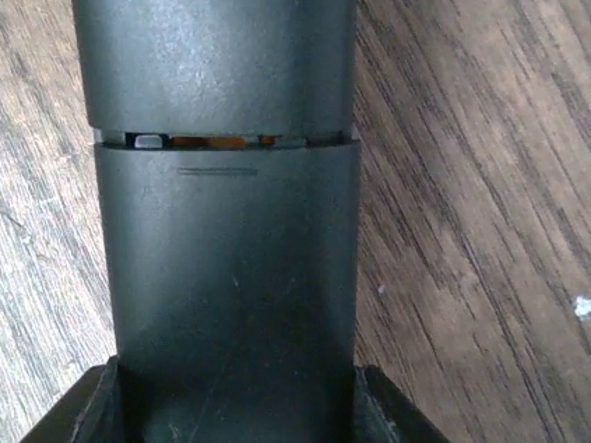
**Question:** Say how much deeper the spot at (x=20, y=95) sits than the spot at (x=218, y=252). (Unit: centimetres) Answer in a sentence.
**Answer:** The depth offset of the spot at (x=20, y=95) relative to the spot at (x=218, y=252) is 3.4 centimetres.

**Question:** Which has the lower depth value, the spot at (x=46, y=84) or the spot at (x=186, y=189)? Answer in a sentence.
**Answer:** Looking at the spot at (x=46, y=84) and the spot at (x=186, y=189), the camera sits closer to the spot at (x=186, y=189).

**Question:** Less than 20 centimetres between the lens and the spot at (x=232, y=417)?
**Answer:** yes

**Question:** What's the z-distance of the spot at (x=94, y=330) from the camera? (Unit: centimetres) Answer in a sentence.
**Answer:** In this image, the depth of the spot at (x=94, y=330) is roughly 11.2 centimetres.

